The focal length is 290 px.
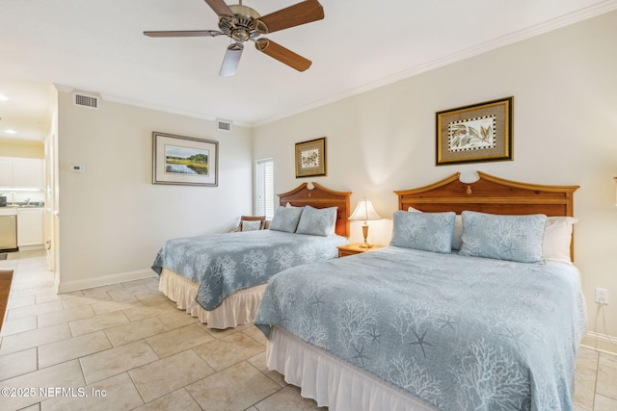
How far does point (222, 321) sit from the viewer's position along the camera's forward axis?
276cm

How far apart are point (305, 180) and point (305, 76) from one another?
1.70m

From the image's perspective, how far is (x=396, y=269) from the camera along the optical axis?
1.98m

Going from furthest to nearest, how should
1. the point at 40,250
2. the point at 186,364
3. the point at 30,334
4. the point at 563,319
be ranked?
the point at 40,250
the point at 30,334
the point at 186,364
the point at 563,319

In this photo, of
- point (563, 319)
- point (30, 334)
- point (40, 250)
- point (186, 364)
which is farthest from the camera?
point (40, 250)

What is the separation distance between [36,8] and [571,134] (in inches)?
173

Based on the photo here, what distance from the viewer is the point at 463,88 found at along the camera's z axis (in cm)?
300

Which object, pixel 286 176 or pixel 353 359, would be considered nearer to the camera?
pixel 353 359

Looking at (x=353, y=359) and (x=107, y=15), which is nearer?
(x=353, y=359)

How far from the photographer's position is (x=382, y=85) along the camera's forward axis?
3.65 meters

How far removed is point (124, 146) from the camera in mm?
4297

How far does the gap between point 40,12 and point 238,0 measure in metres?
1.60

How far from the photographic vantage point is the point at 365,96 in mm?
3840

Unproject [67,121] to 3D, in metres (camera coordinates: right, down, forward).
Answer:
(-3.15, -1.10, 3.80)

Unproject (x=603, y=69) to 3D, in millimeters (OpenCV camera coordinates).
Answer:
(2318, -1070, 2287)

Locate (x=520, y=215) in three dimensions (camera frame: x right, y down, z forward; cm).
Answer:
(190, 9, 261)

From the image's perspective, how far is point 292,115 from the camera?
16.2 feet

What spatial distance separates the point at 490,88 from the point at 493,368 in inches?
107

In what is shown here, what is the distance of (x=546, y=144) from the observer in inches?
99.4

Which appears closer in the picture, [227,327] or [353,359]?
[353,359]

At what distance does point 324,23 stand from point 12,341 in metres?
3.83

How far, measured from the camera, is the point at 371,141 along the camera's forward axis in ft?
12.4

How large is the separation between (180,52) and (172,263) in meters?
2.28
